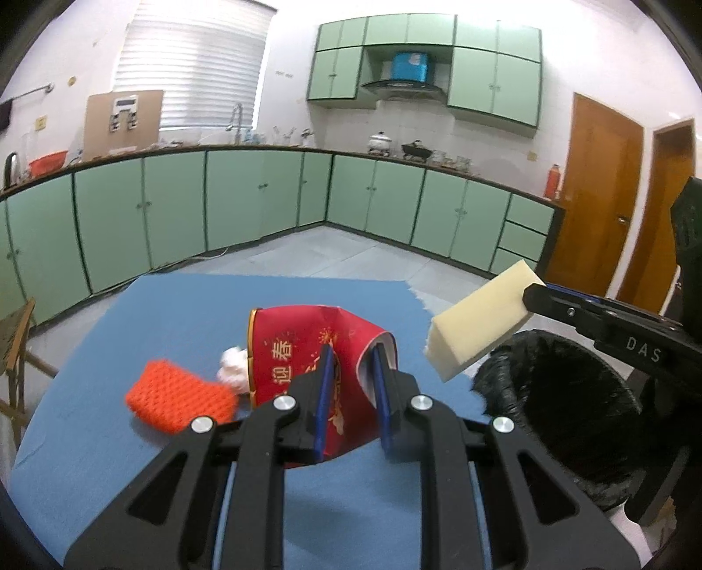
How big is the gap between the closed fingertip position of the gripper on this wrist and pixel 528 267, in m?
0.132

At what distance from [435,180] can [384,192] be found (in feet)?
1.598

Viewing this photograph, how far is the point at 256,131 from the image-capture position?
214.2 cm

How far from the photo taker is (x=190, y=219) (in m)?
1.464

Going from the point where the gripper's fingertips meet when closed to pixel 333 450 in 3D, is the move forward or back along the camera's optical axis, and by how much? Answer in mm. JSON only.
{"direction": "back", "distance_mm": 25}

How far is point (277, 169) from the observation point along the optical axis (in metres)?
1.934

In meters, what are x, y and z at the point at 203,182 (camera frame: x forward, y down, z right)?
(1.441, -0.668, -0.961)

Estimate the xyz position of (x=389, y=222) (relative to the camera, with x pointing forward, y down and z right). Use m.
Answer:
(2.395, -0.591, 0.331)

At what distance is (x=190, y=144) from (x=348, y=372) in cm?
181.6

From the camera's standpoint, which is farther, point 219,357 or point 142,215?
point 142,215

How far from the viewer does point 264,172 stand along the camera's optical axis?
1.840 m

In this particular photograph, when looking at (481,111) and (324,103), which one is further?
(324,103)

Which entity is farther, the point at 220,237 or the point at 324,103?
the point at 324,103

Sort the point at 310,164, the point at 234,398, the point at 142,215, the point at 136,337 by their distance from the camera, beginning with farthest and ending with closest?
the point at 310,164 → the point at 142,215 → the point at 136,337 → the point at 234,398

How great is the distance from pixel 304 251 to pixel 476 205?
4.642 ft

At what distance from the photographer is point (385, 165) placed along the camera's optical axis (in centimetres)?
221.8

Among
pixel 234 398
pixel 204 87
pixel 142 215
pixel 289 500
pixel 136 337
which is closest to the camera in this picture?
pixel 289 500

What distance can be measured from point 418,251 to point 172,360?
7.408 ft

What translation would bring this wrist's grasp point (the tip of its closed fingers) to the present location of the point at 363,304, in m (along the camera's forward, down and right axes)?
(0.319, -0.005, 0.017)

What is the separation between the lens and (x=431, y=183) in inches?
81.38

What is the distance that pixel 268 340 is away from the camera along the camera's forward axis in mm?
126

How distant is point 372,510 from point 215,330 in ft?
0.973

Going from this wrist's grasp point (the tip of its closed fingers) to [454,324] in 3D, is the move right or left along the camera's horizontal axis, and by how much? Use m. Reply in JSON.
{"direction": "right", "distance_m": 0.060}

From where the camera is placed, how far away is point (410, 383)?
0.297ft

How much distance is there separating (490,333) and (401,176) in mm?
2290

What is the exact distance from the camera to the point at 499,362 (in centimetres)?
32.2

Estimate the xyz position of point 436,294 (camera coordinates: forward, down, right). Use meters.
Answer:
(1.681, 0.051, 0.536)
